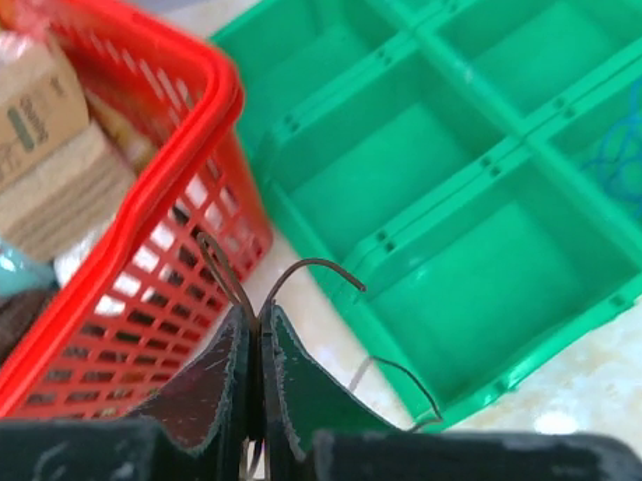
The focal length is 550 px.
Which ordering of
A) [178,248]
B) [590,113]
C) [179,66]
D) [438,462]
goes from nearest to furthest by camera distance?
[438,462] < [179,66] < [178,248] < [590,113]

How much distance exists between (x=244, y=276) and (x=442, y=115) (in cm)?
21.5

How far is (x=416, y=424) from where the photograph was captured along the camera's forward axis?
39.3 centimetres

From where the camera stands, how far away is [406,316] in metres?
0.441

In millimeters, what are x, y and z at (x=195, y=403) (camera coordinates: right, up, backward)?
(-19, -25, -81)

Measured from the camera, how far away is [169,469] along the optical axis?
0.111 feet

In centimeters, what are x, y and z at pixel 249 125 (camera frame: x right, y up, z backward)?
(-6.7, 10.8, -50.9)

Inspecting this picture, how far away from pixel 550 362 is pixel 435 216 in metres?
0.143

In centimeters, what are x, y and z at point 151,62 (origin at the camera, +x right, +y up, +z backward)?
(-9.4, 9.9, -29.5)

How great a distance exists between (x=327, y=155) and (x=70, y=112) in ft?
0.692

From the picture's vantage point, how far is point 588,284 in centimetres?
42.2

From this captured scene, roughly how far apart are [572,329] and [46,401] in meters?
0.313

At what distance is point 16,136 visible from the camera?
37.4cm

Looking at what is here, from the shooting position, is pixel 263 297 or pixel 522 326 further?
pixel 263 297

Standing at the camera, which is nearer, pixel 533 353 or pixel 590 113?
pixel 533 353

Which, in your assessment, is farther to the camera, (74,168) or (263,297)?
(263,297)

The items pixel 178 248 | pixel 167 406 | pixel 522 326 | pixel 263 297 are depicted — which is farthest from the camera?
pixel 263 297

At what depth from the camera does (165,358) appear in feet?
1.309

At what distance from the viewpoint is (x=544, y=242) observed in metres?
0.439

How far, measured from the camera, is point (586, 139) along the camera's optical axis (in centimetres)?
43.7

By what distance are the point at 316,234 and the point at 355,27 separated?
7.93 inches

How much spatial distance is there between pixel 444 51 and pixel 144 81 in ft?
0.722

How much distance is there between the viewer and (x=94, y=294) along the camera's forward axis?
231mm
